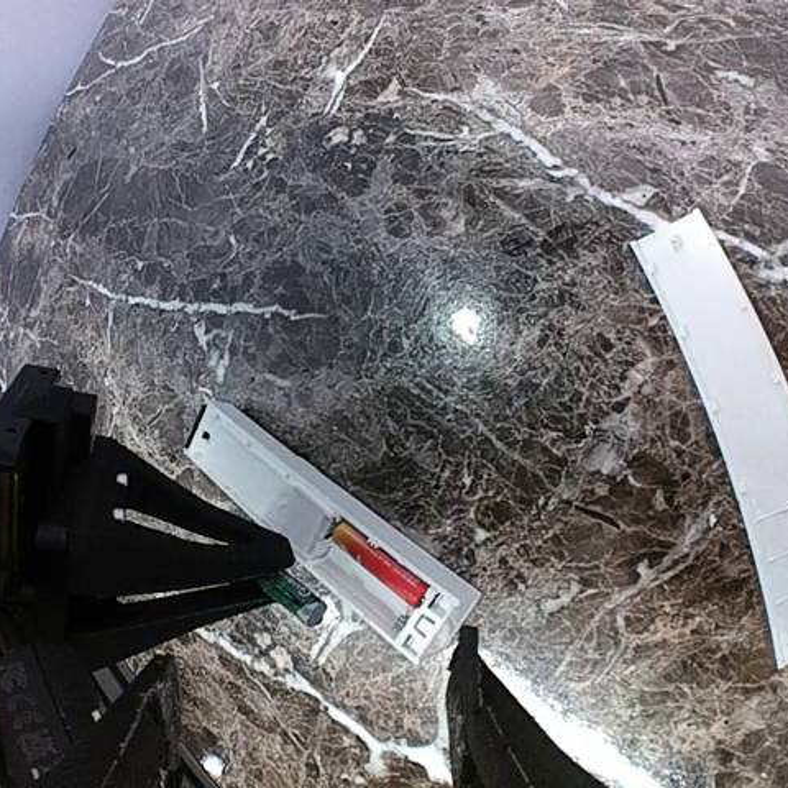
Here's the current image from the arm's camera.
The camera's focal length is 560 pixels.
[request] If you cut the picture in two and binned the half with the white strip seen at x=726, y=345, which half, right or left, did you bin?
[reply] right
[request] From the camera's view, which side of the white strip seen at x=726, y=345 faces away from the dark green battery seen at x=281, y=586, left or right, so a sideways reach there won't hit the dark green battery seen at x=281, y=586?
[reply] right
